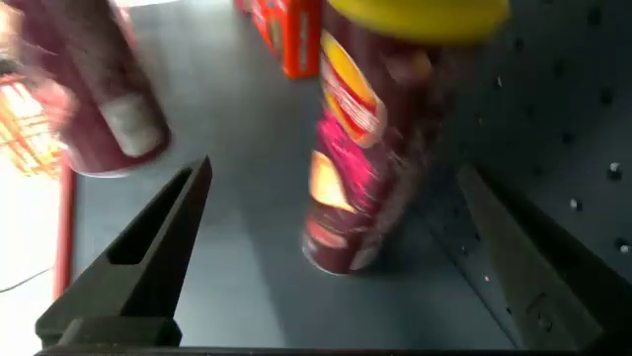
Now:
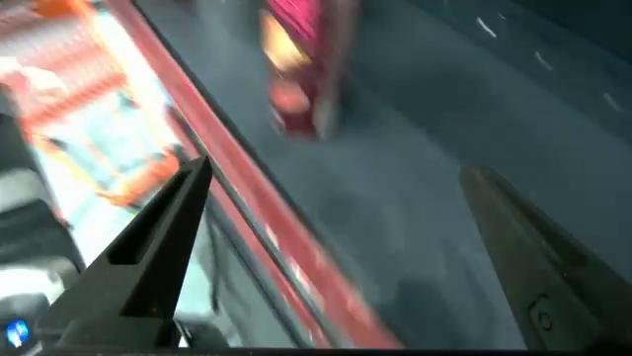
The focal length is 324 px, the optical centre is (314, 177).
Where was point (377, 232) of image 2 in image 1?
out of view
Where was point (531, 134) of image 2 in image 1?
out of view
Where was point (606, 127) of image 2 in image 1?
out of view
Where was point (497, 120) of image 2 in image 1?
out of view
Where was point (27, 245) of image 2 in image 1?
out of view
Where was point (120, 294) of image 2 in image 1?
on the gripper
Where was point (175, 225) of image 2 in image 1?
on the gripper
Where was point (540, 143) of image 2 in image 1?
out of view
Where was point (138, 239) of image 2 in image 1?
on the gripper
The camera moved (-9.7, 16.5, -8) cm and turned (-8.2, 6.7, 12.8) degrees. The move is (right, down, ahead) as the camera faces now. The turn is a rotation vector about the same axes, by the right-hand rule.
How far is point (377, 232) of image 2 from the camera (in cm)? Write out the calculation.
In image 1: out of view, so can't triangulate
Depth by eye ≈ 26.0 cm
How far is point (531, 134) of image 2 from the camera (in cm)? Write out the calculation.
In image 1: out of view, so can't triangulate
Depth by eye ≈ 31.7 cm
